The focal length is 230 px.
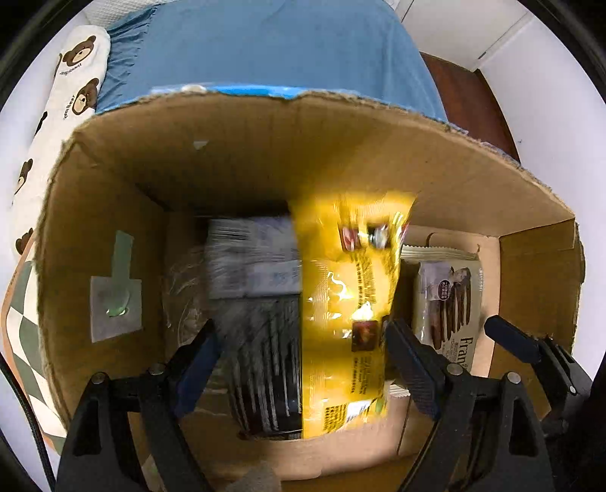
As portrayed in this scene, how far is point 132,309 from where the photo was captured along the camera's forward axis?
99mm

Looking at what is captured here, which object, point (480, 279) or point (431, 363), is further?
point (480, 279)

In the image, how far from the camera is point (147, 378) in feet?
0.197

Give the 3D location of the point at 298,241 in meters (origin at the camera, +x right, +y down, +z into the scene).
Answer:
(-0.002, -0.008, 0.126)

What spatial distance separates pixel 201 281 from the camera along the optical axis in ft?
0.449

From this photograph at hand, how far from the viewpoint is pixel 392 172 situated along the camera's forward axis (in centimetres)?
9.5

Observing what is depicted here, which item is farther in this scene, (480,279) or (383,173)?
(480,279)

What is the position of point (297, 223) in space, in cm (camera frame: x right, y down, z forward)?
(-0.3, -1.8, 12.9)

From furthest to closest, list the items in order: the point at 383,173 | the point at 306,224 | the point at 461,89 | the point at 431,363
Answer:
the point at 461,89, the point at 306,224, the point at 383,173, the point at 431,363

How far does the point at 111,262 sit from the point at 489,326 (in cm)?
26.4

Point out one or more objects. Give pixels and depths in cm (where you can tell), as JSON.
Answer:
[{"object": "grey-and-black packet", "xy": [254, 291], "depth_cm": 11.6}, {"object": "blue sheet", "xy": [280, 49]}, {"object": "cardboard box", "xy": [242, 151], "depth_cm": 8.2}, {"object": "bear-print pillow", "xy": [57, 125]}, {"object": "yellow snack bag", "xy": [343, 314], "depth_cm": 12.0}]

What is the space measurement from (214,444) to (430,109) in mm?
812

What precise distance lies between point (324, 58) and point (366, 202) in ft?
2.085

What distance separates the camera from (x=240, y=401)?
0.110 m

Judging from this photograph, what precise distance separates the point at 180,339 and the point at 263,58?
705 millimetres

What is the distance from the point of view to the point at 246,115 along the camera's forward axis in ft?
0.202

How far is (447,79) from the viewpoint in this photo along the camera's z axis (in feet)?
3.289

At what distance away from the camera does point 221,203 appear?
0.425 feet
